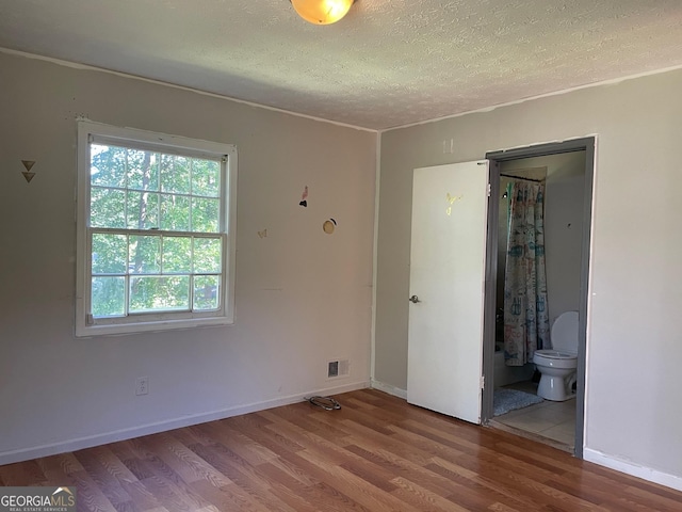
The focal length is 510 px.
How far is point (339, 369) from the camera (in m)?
4.57
